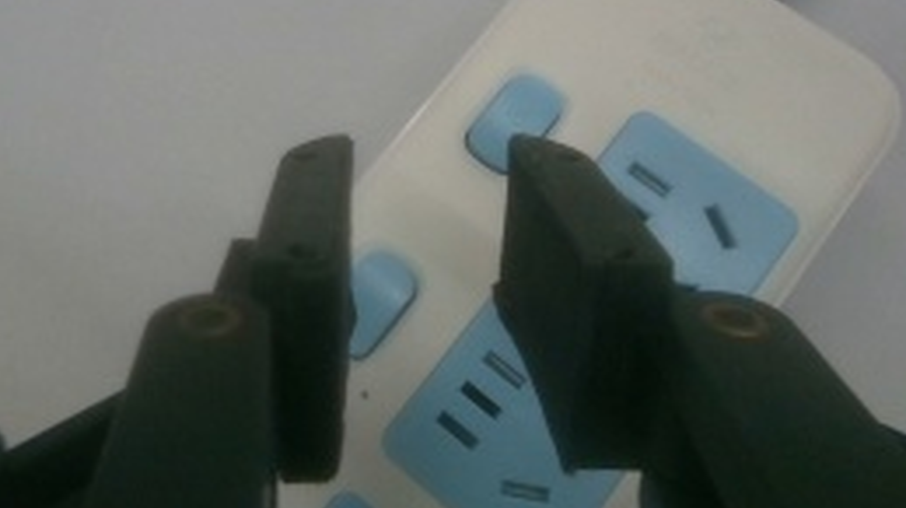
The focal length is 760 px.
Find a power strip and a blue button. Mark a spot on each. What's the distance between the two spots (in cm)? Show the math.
Power strip: pixel (638, 61), depth ≈ 14.3 cm
Blue button: pixel (526, 106), depth ≈ 14.2 cm
Difference in the image plane ≈ 2.3 cm
Depth difference = 14.3 - 14.2 = 0.1 cm
Straight-line distance = √(difference in the image plane² + depth difference²) = √(2.3² + 0.1²) = 2.3 cm
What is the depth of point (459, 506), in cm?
12.6
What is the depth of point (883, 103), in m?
0.138
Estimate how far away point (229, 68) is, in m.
0.183
